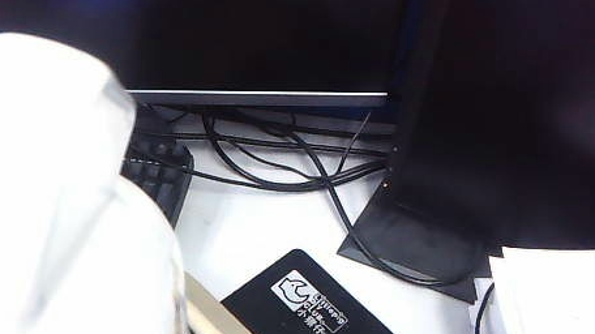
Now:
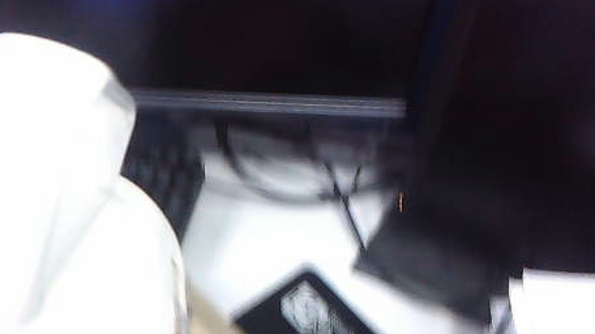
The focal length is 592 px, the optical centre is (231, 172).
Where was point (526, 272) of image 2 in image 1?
[506, 250]
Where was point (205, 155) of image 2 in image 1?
[194, 148]
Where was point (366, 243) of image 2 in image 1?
[352, 225]
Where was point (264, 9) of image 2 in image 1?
[247, 4]
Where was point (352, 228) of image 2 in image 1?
[339, 212]
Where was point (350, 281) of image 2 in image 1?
[338, 262]
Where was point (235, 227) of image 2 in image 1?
[226, 216]
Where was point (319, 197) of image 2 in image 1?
[305, 184]
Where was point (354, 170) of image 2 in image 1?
[339, 157]
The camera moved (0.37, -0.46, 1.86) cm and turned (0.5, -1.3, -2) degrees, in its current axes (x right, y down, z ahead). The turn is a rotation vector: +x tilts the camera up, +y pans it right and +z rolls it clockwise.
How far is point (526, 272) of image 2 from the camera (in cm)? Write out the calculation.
Same point in image 1: (506, 250)
Lens distortion: small
With the camera's turn undone = (506, 250) rotated by (-0.5, 1.3, 2) degrees = (520, 266)
Parallax in x = 520 - 526 = -6 px, too small to triangulate
Estimated depth ≈ 57.5 cm
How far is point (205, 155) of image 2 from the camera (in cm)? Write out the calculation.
Same point in image 1: (194, 148)
Lens distortion: small
With the camera's turn undone = (194, 148) rotated by (-0.5, 1.3, 2) degrees = (208, 152)
Parallax in x = 208 - 205 = 3 px, too small to triangulate
Estimated depth ≈ 70.5 cm
